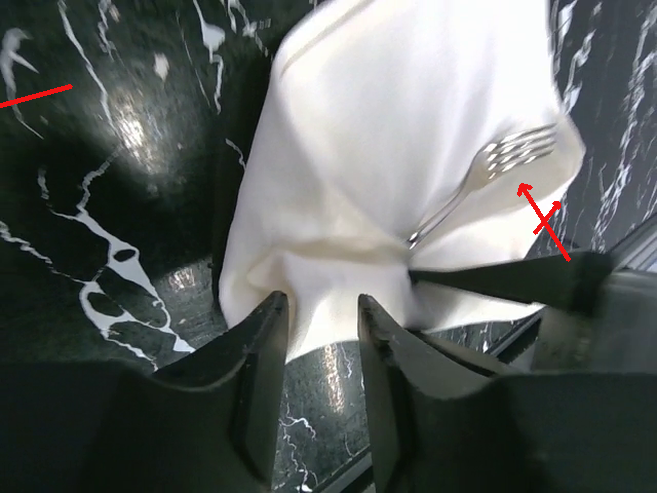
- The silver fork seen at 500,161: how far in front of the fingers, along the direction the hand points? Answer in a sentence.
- Counting only the direction the gripper points, the silver fork seen at 500,161 is ahead of the jaw tips by 131 mm.
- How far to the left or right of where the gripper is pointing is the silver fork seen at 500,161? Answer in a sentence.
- Measured left/right from the fingertips, the silver fork seen at 500,161 sits 112 mm to the right.
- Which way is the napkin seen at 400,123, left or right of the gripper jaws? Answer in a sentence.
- In the photo, the napkin seen at 400,123 is found to the right of the gripper.
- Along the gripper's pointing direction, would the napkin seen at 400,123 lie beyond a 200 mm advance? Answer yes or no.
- no
